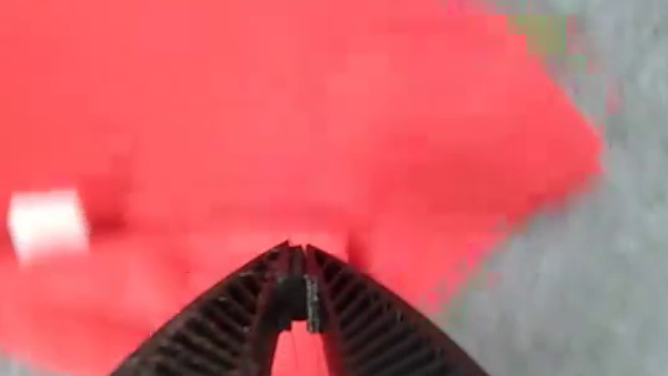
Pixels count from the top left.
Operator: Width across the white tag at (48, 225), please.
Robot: 2.3 centimetres
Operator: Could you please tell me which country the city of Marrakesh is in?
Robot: Morocco
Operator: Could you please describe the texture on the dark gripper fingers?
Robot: Ridged, with slanted ribs
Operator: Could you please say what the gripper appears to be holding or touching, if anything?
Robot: The gripper's tips are over the red cloth, but it isn't clear whether they are holding or touching it.
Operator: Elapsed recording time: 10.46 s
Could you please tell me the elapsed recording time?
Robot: The elapsed recording time is 10.46 seconds.
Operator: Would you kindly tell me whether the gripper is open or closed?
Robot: Closed, with fingertips together
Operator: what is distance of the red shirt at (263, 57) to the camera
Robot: 16.1 centimetres
